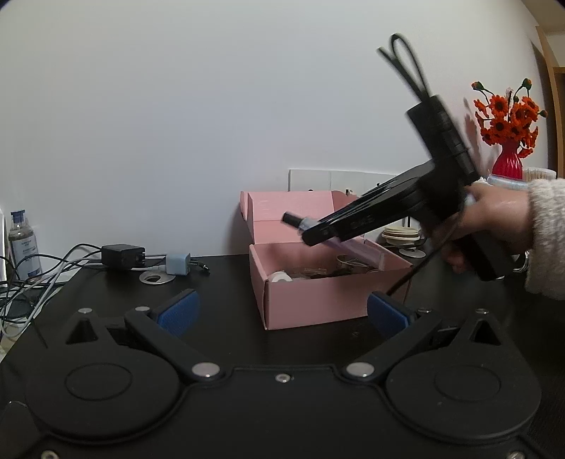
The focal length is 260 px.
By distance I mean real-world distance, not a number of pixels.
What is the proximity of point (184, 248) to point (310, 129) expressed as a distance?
34.2cm

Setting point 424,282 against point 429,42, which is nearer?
point 424,282

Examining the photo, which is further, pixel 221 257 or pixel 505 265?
pixel 221 257

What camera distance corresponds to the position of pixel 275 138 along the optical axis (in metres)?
0.486

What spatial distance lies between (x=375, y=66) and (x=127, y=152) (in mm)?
569

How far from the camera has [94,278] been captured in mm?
337

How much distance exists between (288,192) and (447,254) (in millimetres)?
322

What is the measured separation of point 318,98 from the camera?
49.1 centimetres

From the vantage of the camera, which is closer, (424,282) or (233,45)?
(424,282)

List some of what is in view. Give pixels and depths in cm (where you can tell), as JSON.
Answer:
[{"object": "tabletop", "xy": [226, 282], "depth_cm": 37.3}, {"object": "pale blue charger", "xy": [178, 263], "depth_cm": 36.7}, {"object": "open pink box", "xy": [328, 285], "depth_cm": 25.7}, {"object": "small metal tin", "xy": [349, 263]}, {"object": "white roll", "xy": [280, 277]}, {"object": "black adapter", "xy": [122, 255], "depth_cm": 35.8}]

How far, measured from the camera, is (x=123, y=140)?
404mm

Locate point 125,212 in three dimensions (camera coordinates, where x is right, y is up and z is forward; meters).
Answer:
(-0.297, 0.034, 0.435)

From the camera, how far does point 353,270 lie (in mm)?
348

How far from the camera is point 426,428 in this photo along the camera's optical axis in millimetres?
36

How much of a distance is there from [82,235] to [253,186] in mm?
364

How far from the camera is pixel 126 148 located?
1.345 ft

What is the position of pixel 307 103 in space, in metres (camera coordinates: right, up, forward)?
(0.050, 0.257, 0.487)

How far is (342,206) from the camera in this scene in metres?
0.475
